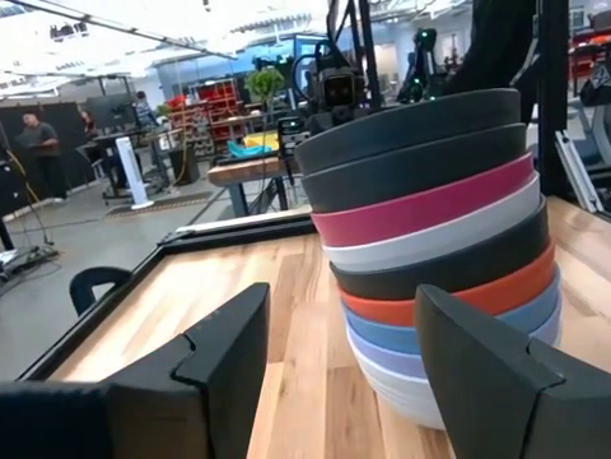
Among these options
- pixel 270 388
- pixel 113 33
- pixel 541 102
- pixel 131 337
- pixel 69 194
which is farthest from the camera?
pixel 69 194

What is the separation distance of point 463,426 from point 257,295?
0.169 ft

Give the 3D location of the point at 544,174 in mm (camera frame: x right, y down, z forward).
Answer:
(419, -97, 713)

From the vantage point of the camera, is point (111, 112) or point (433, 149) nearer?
point (433, 149)

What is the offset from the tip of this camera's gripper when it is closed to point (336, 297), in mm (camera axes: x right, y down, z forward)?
(28, 66, 412)

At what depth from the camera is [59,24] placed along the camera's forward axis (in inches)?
202.46

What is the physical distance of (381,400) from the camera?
33.9 centimetres

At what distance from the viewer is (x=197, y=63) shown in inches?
220.49

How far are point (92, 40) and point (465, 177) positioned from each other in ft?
20.580

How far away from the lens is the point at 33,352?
2411 mm

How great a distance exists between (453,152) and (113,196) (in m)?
6.629

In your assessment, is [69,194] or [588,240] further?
[69,194]

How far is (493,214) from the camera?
0.677 ft

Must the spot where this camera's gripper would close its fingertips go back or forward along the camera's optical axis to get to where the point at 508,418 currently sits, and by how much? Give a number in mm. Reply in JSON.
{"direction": "back", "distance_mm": 43}

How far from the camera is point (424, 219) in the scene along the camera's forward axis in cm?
21.2

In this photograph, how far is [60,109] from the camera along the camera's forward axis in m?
5.500

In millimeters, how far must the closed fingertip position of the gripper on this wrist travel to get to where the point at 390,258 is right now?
119

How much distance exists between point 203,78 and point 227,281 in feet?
18.445

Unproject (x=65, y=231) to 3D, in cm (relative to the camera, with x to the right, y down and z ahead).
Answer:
(-298.1, 2.5, 513.5)

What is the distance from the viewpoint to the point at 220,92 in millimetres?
5569

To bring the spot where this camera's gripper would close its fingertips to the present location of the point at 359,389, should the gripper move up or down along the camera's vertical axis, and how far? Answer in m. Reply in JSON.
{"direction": "down", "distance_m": 0.119}

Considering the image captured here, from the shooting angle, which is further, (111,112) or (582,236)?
(111,112)

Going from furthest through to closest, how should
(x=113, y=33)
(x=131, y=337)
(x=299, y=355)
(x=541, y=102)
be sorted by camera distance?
(x=113, y=33)
(x=541, y=102)
(x=131, y=337)
(x=299, y=355)

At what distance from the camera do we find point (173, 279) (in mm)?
682

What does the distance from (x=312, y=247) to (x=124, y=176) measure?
19.546 feet

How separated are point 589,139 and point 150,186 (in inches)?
212.18

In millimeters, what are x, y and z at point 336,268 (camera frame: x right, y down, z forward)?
(20, 25, 263)
